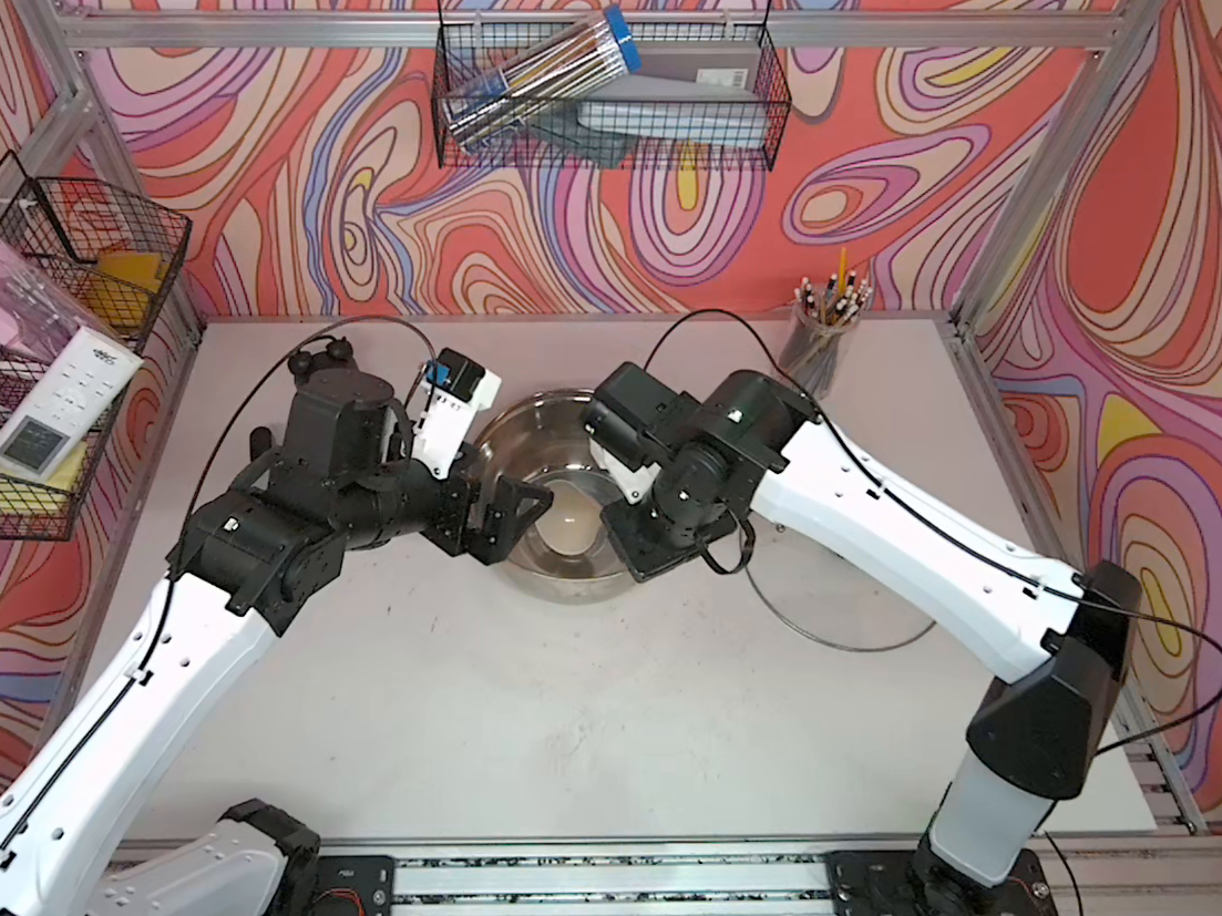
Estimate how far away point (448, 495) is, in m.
0.611
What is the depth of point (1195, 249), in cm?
82.9
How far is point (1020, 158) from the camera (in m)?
1.071
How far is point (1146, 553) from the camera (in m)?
0.904
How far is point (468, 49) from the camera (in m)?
0.905
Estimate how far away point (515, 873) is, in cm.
77.1
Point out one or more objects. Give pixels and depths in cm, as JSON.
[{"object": "white device in basket", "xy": [57, 420], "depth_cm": 70.4}, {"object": "yellow item in basket", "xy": [124, 284], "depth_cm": 78.9}, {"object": "pack of pencils", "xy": [570, 65], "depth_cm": 79.8}, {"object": "grey box in basket", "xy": [683, 92], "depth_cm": 89.4}]
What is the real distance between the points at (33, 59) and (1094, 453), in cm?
131.1
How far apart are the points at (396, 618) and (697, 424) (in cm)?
54.5
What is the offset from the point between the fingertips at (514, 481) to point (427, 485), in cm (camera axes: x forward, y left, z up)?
-9.6, 6.2, 0.7
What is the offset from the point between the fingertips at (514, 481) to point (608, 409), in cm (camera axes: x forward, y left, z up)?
-10.3, -7.3, 6.4
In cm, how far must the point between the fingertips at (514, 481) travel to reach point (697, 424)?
22.6
